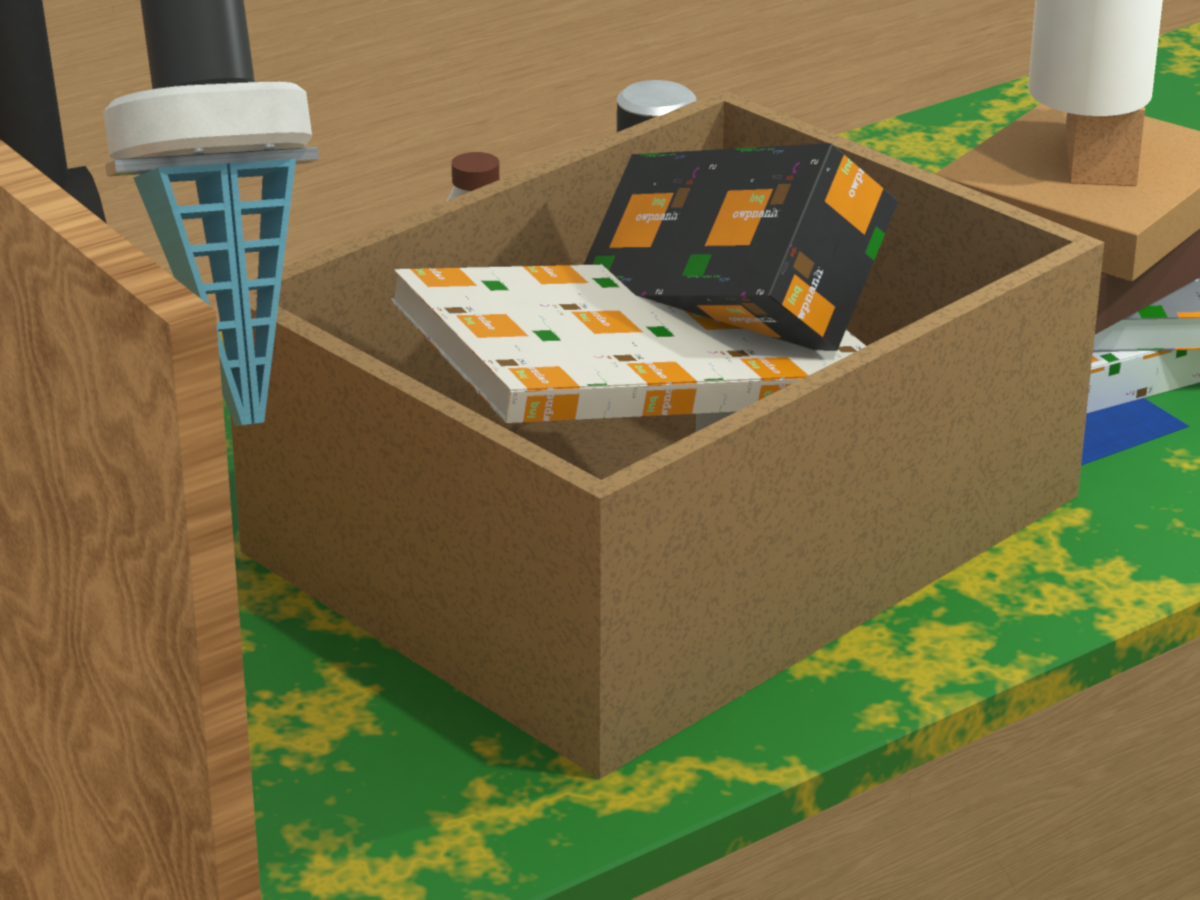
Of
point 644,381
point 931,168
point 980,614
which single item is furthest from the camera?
point 931,168

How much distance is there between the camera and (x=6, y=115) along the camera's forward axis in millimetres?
1621

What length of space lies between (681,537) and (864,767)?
0.17 m

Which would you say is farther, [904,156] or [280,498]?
[904,156]

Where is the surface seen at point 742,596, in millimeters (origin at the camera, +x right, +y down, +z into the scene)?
(75, 77, 1481)

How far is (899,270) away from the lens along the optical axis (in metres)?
1.72

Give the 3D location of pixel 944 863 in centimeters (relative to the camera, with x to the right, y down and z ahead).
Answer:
(33.0, 39.6, 269.9)

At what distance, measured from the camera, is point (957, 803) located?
2.78 meters

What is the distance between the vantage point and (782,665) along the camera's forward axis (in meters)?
1.53

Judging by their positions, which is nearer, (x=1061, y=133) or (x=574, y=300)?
(x=574, y=300)

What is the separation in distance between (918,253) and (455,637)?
0.40m

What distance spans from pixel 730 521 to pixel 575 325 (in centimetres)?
16.4

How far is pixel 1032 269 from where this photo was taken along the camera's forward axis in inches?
62.00

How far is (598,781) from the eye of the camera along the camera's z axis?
1.45 m

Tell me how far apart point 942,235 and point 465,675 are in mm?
408

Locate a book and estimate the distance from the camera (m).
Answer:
(593, 345), 1.522 m

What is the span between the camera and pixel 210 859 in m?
1.23

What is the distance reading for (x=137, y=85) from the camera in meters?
4.29
